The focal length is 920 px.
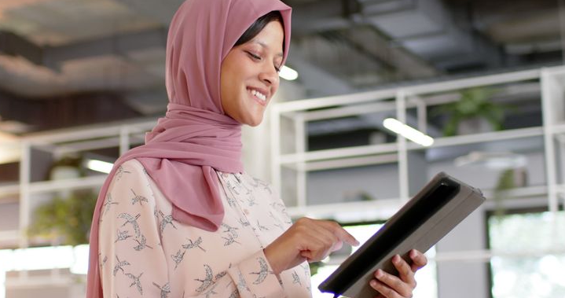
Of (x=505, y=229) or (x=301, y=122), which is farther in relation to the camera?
(x=505, y=229)

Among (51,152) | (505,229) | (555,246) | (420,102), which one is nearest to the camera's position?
(555,246)

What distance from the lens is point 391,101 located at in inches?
343

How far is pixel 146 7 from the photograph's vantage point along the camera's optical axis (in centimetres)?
566

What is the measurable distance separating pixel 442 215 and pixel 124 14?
253 inches

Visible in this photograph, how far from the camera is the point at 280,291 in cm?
112

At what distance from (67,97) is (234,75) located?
8.36m

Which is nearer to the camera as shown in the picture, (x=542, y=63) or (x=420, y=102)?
(x=420, y=102)

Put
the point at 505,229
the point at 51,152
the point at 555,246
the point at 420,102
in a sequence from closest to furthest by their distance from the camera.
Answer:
the point at 555,246
the point at 420,102
the point at 51,152
the point at 505,229

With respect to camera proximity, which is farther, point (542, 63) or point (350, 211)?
point (542, 63)

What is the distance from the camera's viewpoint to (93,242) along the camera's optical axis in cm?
124

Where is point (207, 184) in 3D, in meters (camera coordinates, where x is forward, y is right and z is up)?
(1.27, -0.10, -0.05)

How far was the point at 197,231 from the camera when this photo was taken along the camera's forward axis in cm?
122

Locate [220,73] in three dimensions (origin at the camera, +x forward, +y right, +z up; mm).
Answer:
(1304, -88, 107)

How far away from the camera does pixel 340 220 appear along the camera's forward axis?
1036 centimetres

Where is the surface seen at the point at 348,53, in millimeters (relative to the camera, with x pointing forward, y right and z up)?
(8403, 603, 869)

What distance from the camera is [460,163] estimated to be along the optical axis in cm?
754

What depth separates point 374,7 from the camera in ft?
19.0

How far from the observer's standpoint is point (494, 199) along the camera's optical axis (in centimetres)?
698

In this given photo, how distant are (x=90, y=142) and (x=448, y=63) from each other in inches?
124

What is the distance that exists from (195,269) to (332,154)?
5.60 metres

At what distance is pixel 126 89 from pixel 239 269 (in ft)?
26.9

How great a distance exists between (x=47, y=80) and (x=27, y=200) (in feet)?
5.76
